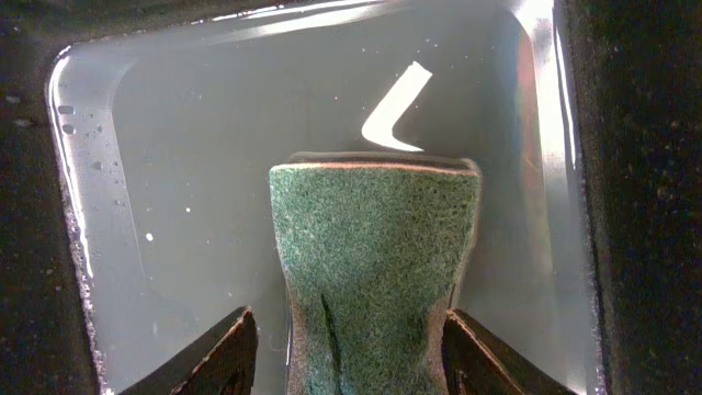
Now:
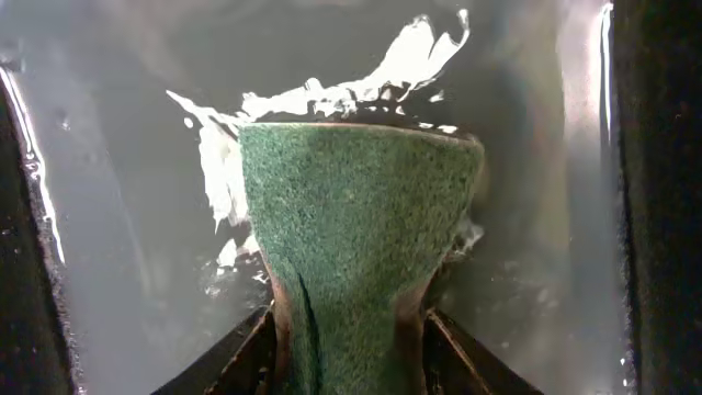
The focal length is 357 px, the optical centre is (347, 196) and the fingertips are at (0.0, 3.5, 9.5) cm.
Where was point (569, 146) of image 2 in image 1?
[545, 181]
